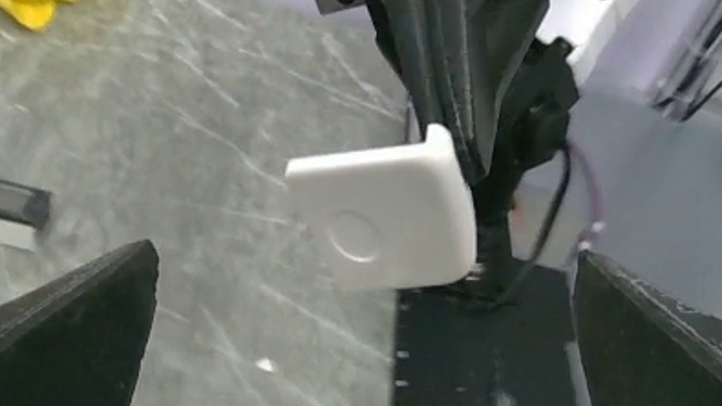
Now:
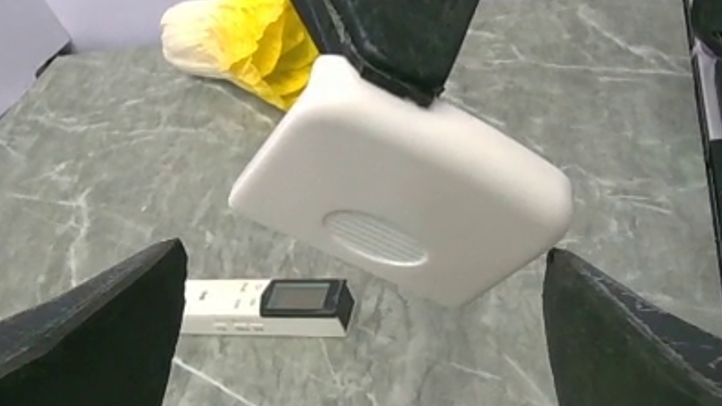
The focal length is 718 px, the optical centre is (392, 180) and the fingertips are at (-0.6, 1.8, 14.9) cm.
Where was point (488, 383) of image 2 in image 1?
[179, 324]
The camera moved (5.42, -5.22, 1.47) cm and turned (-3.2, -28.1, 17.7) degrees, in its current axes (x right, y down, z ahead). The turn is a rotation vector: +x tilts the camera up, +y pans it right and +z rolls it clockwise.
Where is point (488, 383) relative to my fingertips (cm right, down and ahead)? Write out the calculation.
Same point in image 1: (179, 324)
Lens distortion: small
Corrected for the turn = (179, 324) rotated by (3.2, 28.1, -17.7) degrees = (581, 284)
Parallax in y = 284 - 383 = -99 px
Pixels from centre = 284 - 180 = 104 px
Depth = (focal length * move down - pixels from centre * move ahead) / parallax = (718 * (-5.22) - 104 * 1.47) / (-99) = (-3747.96 - 152.88) / (-99) = -3900.84 / (-99) = 39.4 cm
Right of the camera = (x - centre x) * depth / focal length = (488 - 392) * 39.4 / 718 = 5.3 cm
Down from the camera = (y - centre y) * depth / focal length = (383 - 180) * 39.4 / 718 = 11.1 cm
Offset = (right, down, depth) - fingertips = (5.3, 11.1, 39.4) - (-0.6, 1.8, 14.9) = (5.9, 9.3, 24.5) cm
Is that point where the fingertips would close? no
